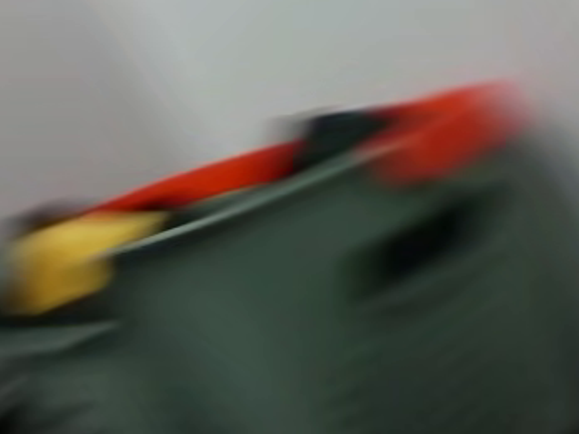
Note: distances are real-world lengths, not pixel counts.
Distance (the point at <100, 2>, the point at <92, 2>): 16 mm
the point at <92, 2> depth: 771 mm
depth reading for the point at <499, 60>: 531 mm
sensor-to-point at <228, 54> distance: 687 mm
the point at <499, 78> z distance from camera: 531 mm
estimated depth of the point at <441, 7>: 548 mm
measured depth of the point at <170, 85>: 744 mm
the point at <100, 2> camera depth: 758 mm
